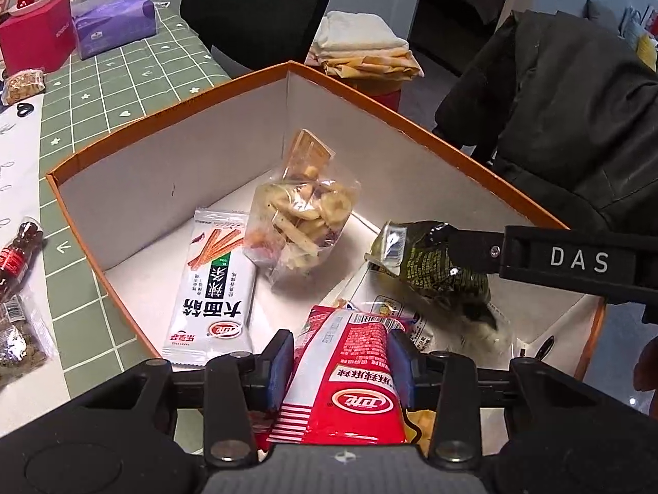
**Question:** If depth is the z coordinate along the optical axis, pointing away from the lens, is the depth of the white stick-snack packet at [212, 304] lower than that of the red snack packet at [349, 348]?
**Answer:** No.

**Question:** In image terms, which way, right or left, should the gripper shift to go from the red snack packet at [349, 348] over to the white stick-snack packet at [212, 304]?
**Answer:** Left.

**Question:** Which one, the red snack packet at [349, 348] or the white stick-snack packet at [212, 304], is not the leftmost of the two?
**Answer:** The red snack packet.

